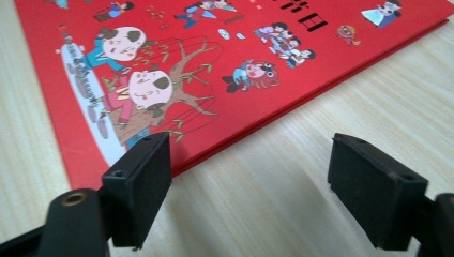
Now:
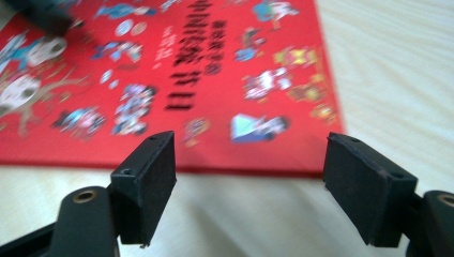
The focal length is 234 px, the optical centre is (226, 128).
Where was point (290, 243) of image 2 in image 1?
[279, 155]
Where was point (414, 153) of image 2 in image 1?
[412, 106]
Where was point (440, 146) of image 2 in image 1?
[439, 104]
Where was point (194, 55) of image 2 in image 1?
out of view
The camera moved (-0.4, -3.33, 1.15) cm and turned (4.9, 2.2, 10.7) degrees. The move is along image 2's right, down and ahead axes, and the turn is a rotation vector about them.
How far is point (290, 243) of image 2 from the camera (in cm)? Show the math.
Match in image 1: (279, 155)
Lens distortion: small
Corrected for the turn = (279, 155) rotated by (-4.9, -2.2, -10.7) degrees = (276, 166)
Disparity in y = 166 − 243 = -77 px
Pixels from centre = 166 − 128 = 38 px
Depth = (focal length × move down − pixels from centre × move ahead) ÷ disparity = (234 × (-3.33) − 38 × 1.15) ÷ (-77) = (-779.22 − 43.7) ÷ (-77) = -822.92 ÷ (-77) = 10.7 cm
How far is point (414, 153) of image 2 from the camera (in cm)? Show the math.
Match in image 1: (412, 106)
Lens distortion: small
Corrected for the turn = (412, 106) rotated by (-4.9, -2.2, -10.7) degrees = (391, 94)
Disparity in y = 94 − 153 = -59 px
Pixels from centre = 94 − 128 = -34 px
Depth = (focal length × move down − pixels from centre × move ahead) ÷ disparity = (234 × (-3.33) − (-34) × 1.15) ÷ (-59) = (-779.22 − (-39.1)) ÷ (-59) = -740.12 ÷ (-59) = 12.5 cm
